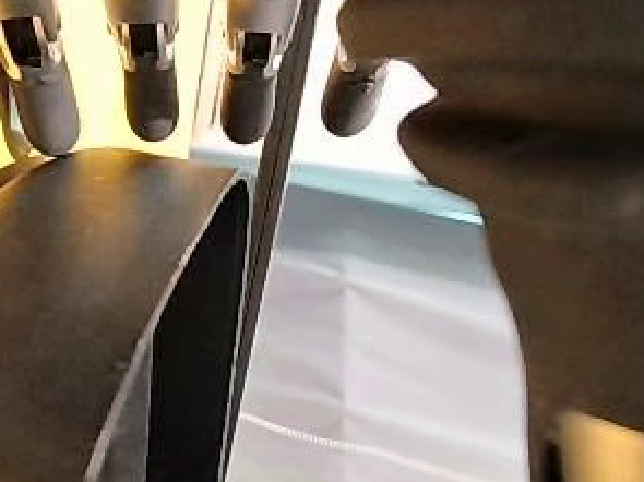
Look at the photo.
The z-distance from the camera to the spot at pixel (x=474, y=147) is 0.064 m.
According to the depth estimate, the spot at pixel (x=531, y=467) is 0.076 m from the camera.
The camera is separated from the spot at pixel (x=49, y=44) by 0.124 m.
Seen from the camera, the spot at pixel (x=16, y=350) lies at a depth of 0.094 m.
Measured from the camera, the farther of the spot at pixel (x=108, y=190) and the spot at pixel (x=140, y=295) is the spot at pixel (x=108, y=190).
